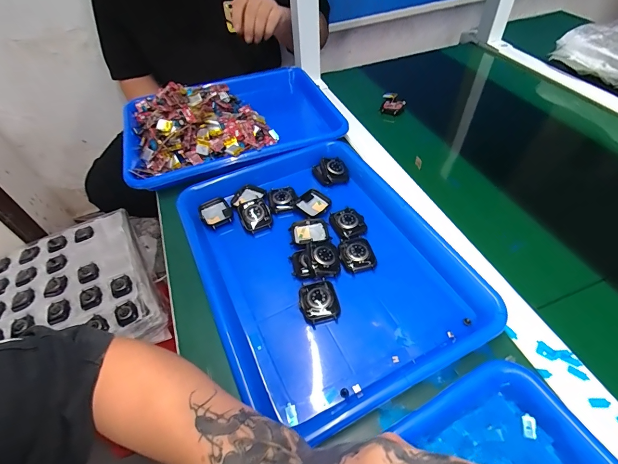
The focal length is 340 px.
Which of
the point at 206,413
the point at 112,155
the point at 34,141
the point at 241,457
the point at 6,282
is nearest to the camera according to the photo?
the point at 241,457

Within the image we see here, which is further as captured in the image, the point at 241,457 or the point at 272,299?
the point at 272,299

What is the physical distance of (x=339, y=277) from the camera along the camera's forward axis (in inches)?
14.22

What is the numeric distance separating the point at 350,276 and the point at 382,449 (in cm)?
21.4

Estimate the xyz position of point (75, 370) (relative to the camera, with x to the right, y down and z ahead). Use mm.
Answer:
(-182, 108, 262)

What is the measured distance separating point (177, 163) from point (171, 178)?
0.154 ft

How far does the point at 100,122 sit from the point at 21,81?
0.221 meters

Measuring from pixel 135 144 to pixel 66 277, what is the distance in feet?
1.159

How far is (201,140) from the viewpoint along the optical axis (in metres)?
0.491

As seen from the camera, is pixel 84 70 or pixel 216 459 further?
pixel 84 70

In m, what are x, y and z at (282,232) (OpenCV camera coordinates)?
(-0.032, 0.000, 0.412)

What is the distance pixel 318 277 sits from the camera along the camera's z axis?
358mm

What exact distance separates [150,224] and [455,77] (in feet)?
3.991

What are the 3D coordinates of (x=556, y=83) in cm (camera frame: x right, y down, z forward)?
(49.0, -29.4, 66.5)

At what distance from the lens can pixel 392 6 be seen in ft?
3.872

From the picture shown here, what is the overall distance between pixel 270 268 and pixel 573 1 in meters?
1.845

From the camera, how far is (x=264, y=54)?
1002mm

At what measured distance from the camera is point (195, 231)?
0.420 metres

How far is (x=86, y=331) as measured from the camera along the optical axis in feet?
0.966

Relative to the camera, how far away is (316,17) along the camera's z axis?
59.0 cm

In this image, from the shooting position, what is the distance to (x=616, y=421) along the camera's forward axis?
27.1 centimetres

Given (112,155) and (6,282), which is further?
(112,155)

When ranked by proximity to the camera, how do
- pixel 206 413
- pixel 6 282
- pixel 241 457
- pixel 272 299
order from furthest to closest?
pixel 6 282
pixel 272 299
pixel 206 413
pixel 241 457
